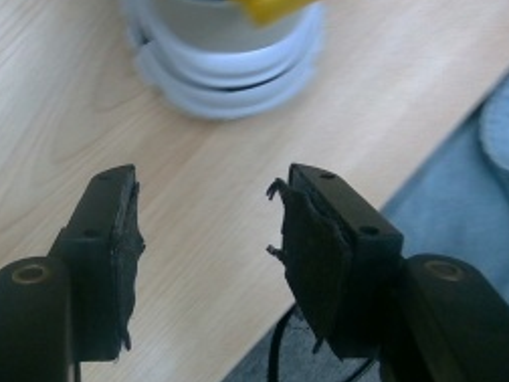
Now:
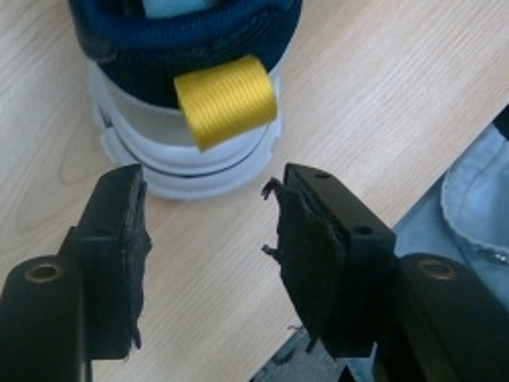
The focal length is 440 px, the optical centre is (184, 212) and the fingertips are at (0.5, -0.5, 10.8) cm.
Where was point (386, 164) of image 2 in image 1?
[432, 79]
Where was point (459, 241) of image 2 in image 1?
[502, 175]
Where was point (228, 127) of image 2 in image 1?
out of view
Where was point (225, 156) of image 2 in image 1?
[270, 63]
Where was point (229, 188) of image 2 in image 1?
[271, 105]
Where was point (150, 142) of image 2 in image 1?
[191, 52]
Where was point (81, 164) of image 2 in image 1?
[115, 90]
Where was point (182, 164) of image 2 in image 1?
[225, 75]
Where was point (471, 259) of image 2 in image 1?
out of view
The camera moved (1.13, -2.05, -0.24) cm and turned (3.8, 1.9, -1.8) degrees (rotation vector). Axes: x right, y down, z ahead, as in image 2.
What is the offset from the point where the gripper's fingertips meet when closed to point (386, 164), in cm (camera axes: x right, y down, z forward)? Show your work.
Match in image 1: (432, 79)
Lens distortion: small
With the camera's turn undone = (432, 79) rotated by (-3.8, -1.9, 1.8) degrees = (413, 120)
Disparity in y = 120 − 164 = -44 px
Pixels from centre = 120 − 212 = -92 px
Depth = (focal length × move down − pixels from centre × move ahead) ÷ disparity = (440 × (-2.05) − (-92) × (-0.24)) ÷ (-44) = (-902 − 22.08) ÷ (-44) = -924.08 ÷ (-44) = 21.0 cm
Right of the camera = (x − centre x) × depth ÷ focal length = (386 − 184) × 21.0 ÷ 440 = 9.6 cm
Down from the camera = (y − centre y) × depth ÷ focal length = (164 − 212) × 21.0 ÷ 440 = -2.3 cm
Offset = (right, down, depth) − fingertips = (9.6, -2.3, 21.0) − (0.5, -0.5, 10.8) = (9.1, -1.8, 10.2) cm
Would closing now pinch that exact spot? no
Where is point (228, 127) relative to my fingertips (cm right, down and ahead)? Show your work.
Match in image 1: out of view, so can't triangulate
Depth ≈ 10.9 cm
Right of the camera = (x − centre x) × depth ÷ focal length = (228 − 184) × 10.9 ÷ 440 = 1.1 cm
Down from the camera = (y − centre y) × depth ÷ focal length = (127 − 212) × 10.9 ÷ 440 = -2.1 cm
Offset = (right, down, depth) − fingertips = (1.1, -2.1, 10.9) − (0.5, -0.5, 10.8) = (0.6, -1.6, 0.1) cm
Would closing now pinch that exact spot? maybe
